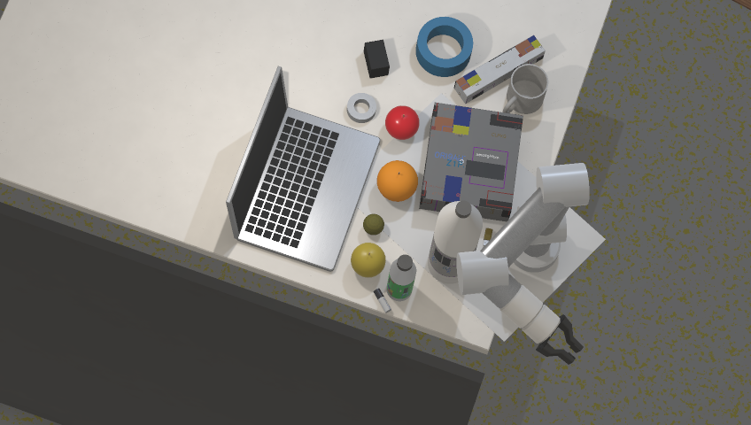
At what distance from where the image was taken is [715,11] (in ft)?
20.514

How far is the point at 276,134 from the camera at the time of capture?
5215 mm

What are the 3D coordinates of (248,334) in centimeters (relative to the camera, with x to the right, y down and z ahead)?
(-23.2, 22.3, 471.5)

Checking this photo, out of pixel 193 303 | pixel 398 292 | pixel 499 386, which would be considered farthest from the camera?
pixel 499 386

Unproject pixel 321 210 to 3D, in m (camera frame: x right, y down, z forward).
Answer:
(-0.109, -0.004, 5.173)

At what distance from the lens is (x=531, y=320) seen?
15.616ft

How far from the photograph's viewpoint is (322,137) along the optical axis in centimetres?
522.8

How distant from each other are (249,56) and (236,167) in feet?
0.814

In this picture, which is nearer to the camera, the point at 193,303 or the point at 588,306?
the point at 193,303

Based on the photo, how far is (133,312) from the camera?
4.835 m

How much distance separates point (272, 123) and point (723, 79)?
1.485 metres

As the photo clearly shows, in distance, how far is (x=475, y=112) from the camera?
5.214m

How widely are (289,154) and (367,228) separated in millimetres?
227

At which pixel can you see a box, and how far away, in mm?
[471, 159], 5178 mm

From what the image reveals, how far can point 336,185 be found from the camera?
5.194 m

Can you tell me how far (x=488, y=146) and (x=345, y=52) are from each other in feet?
1.213

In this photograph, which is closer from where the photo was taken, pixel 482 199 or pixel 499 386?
pixel 482 199

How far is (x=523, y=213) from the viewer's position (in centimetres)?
475.1
